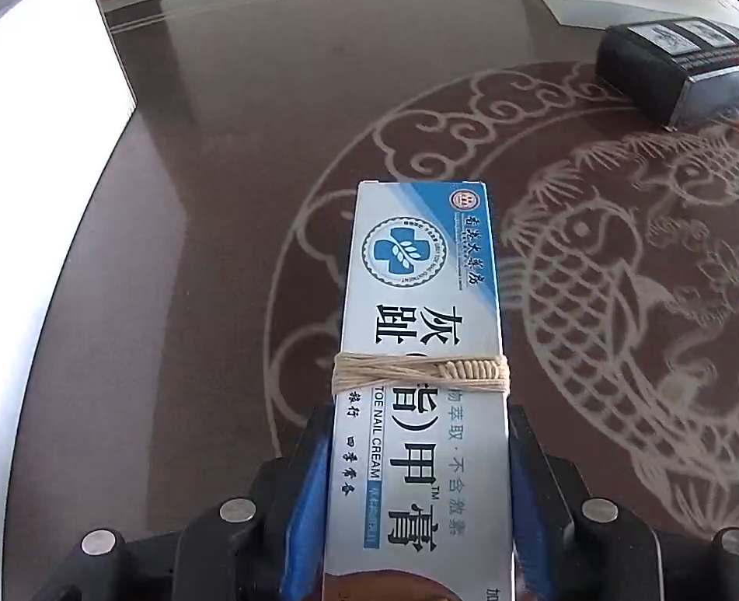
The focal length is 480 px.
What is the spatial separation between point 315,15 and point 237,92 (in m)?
0.104

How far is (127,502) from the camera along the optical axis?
125 mm

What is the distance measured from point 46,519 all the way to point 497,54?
0.305m

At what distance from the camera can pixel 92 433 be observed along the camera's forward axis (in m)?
0.138

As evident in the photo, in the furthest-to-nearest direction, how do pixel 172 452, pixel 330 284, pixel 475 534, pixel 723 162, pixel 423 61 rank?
pixel 423 61 → pixel 723 162 → pixel 330 284 → pixel 172 452 → pixel 475 534

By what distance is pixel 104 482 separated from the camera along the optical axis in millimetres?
129

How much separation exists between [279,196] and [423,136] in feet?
0.223

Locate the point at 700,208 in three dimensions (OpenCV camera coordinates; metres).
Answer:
(0.141, -0.040, 0.168)

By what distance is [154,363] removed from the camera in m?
0.151

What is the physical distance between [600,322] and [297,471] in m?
0.108

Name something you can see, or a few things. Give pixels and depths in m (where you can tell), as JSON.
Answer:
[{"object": "printed label", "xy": [664, 39], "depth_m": 0.190}, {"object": "tan rubber band", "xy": [421, 373]}]

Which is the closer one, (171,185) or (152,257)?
(152,257)

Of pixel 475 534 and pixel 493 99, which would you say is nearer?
pixel 475 534

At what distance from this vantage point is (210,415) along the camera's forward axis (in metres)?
0.139

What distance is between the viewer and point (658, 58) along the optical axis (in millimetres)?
180

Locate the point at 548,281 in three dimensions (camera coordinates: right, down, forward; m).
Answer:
(0.060, -0.007, 0.154)

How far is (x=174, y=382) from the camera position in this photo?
14.6 centimetres

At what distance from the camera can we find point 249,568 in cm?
6.6
